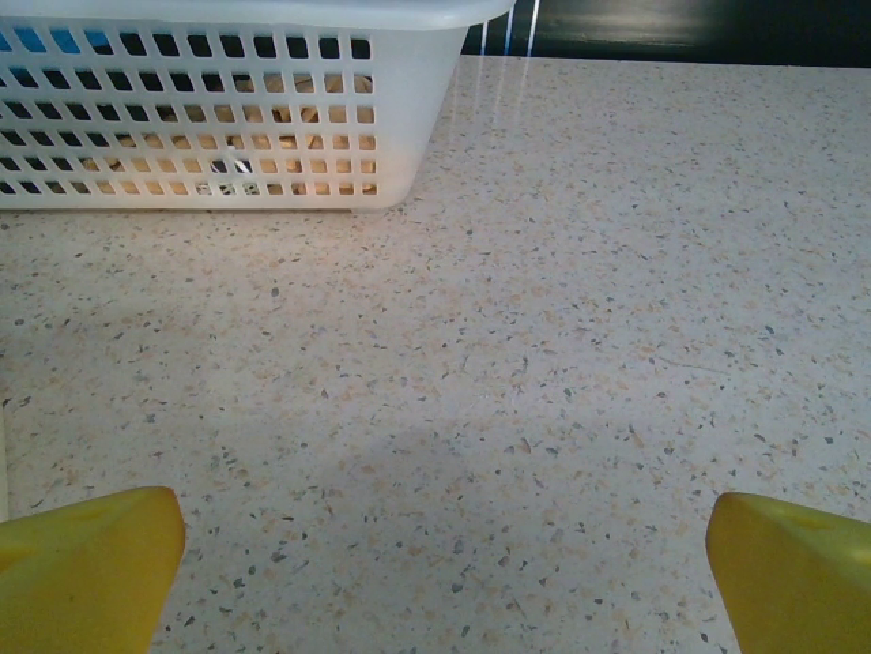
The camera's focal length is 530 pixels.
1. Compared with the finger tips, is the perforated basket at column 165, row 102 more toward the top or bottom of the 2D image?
The perforated basket at column 165, row 102 is nearer the top of the 2D image than the finger tips.
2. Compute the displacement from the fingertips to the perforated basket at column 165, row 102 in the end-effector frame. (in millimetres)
The fingertips need to go 100 mm to the left, 59 mm up and 133 mm forward.
